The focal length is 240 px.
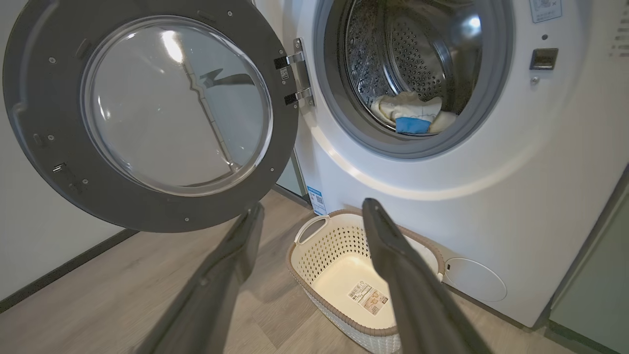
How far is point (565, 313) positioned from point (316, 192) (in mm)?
561

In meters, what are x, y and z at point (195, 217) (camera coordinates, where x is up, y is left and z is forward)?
(-0.081, 0.229, 0.466)

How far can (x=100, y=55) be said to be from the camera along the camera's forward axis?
0.312 metres

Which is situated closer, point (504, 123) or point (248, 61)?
point (504, 123)

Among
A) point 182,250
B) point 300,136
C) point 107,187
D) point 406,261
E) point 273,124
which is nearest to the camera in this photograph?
point 406,261

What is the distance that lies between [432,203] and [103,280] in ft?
3.565

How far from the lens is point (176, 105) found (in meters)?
0.389

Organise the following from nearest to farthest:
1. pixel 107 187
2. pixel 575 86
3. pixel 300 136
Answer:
pixel 575 86
pixel 107 187
pixel 300 136

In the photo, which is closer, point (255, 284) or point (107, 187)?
point (107, 187)

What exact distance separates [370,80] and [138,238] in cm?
108.9

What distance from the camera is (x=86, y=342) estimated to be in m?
0.619

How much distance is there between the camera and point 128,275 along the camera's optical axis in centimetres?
81.7

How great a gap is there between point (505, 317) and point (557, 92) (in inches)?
16.96

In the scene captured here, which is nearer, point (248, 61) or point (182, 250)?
point (248, 61)

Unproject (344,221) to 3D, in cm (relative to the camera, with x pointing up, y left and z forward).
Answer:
(-11.6, -7.9, 61.4)

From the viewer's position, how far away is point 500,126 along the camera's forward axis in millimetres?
295

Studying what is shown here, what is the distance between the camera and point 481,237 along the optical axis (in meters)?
0.380

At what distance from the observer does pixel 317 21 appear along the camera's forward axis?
0.409m

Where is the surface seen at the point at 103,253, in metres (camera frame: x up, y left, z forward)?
(-0.319, 0.864, 0.957)

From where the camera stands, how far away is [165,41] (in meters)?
0.346

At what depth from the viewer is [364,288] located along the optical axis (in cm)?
56.5

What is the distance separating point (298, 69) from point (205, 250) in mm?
678

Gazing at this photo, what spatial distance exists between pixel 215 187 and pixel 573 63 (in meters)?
0.521
